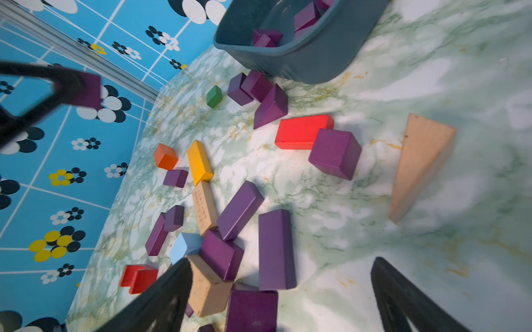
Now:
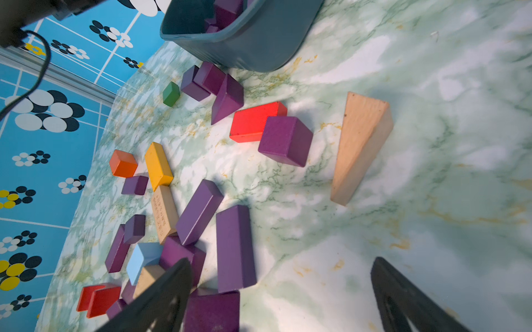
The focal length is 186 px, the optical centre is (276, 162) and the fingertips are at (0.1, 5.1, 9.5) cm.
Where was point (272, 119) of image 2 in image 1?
[325, 132]
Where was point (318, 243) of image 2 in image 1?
[364, 257]
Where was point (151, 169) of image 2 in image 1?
[193, 165]
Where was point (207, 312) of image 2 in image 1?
[248, 307]
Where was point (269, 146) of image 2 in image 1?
[321, 157]
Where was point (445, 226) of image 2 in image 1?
[511, 259]
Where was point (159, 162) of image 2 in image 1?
[201, 159]
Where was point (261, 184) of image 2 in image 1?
[304, 191]
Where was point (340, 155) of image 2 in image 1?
[400, 175]
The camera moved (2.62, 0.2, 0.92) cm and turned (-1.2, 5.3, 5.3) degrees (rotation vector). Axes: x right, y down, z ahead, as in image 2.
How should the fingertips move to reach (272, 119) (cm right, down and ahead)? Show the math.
In image 1: (325, 132)
Lens distortion: small
With the camera's turn undone = (325, 132) rotated by (1.2, -5.3, -5.3) degrees = (304, 125)
Disparity in x = 304 - 272 = 32 px
Pixels from centre = 304 - 276 = 28 px
Depth = (focal length * move right - pixels from centre * move ahead) / disparity = (186 * 2.62 - 28 * 0.92) / 32 = (487.32 - 25.76) / 32 = 461.56 / 32 = 14.4 cm
Right of the camera ≈ -0.3 cm
Down from the camera ≈ -3.1 cm
Offset = (right, down, depth) - fingertips = (-0.3, -3.1, 14.4) - (0.1, 5.1, 9.5) = (-0.4, -8.2, 4.9) cm
Would the fingertips close on that exact spot? no
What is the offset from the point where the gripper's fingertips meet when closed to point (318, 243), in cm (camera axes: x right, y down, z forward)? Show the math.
In image 1: (364, 257)
Lens distortion: small
With the camera's turn undone = (364, 257) rotated by (1.2, -5.3, -5.3) degrees = (351, 241)
Disparity in x = 351 - 318 = 33 px
Pixels from centre = 351 - 276 = 75 px
Depth = (focal length * move right - pixels from centre * move ahead) / disparity = (186 * 2.62 - 75 * 0.92) / 33 = (487.32 - 69) / 33 = 418.32 / 33 = 12.7 cm
Right of the camera ≈ 2.9 cm
Down from the camera ≈ 5.2 cm
Offset = (right, down, depth) - fingertips = (2.9, 5.2, 12.7) - (0.1, 5.1, 9.5) = (2.8, 0.1, 3.2) cm
Would the fingertips close on that exact spot? no
